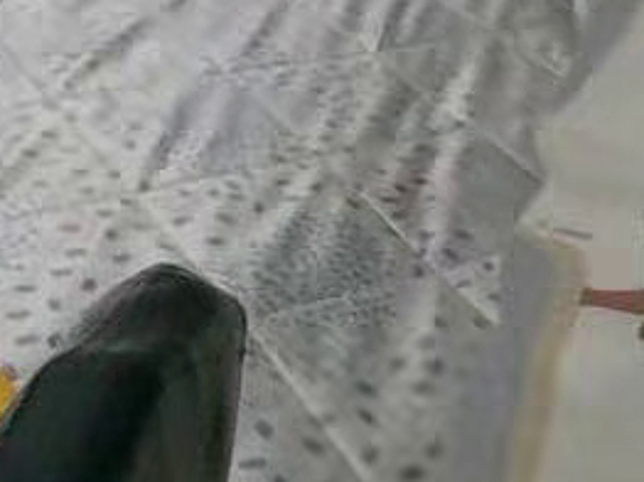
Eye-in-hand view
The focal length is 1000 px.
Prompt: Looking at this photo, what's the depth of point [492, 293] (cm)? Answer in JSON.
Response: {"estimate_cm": 42.8}

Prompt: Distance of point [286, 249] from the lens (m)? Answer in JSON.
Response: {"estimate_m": 0.442}

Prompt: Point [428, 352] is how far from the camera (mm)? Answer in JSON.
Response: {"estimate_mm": 392}

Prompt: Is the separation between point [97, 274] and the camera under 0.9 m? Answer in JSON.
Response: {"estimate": true}

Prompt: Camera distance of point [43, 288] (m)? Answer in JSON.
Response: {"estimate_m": 0.410}

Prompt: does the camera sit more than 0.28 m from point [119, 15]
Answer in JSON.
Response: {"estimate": true}

